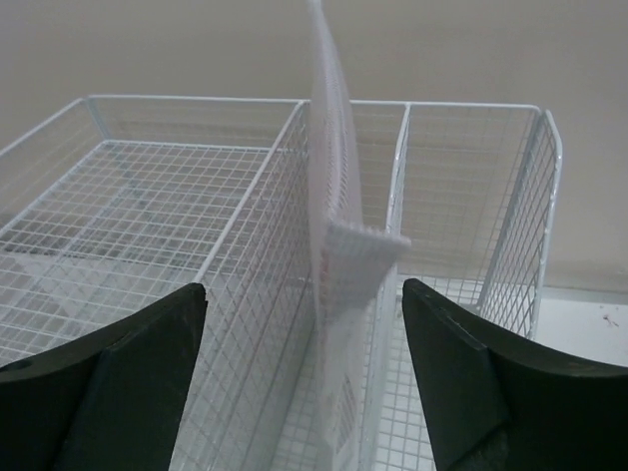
> camera to the point at (546, 96) distance pls
around 12.3 inches
> Let me know whether the point at (410, 79) is farther from the camera than 5.5 inches.
yes
> Depth of the point at (409, 365) from the viewer?
around 15.9 inches
> How much distance separates the camera from the point at (460, 213)?
around 15.6 inches
> I want to know how far the point at (518, 372) is from the camera.
around 2.5 inches
